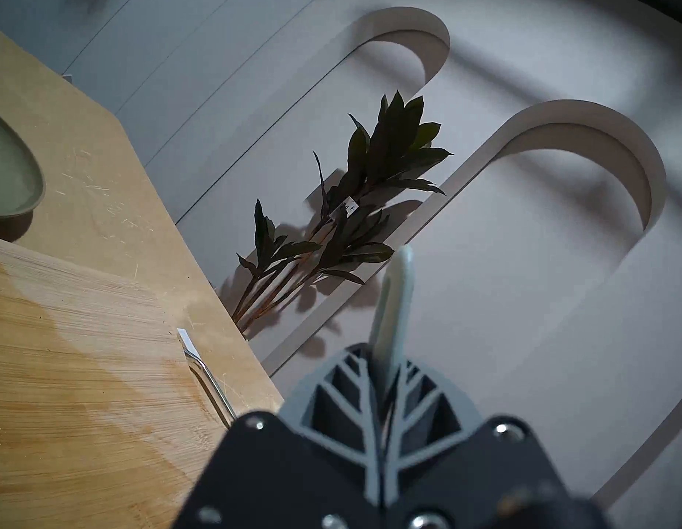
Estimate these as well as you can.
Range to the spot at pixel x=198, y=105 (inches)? Relative to the camera, the spot at pixel x=198, y=105 sits at a depth of 95 inches.
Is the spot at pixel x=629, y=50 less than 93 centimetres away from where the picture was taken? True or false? false
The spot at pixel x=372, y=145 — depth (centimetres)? In this image, the depth of the spot at pixel x=372, y=145 is roughly 148 centimetres.
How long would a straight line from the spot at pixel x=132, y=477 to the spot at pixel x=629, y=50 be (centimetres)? The spot at pixel x=132, y=477 and the spot at pixel x=629, y=50 sit about 233 centimetres from each other.
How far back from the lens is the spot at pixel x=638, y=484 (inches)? The spot at pixel x=638, y=484 is at a depth of 44 inches.
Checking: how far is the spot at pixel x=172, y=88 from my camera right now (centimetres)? The spot at pixel x=172, y=88 appears at a camera distance of 223 centimetres.
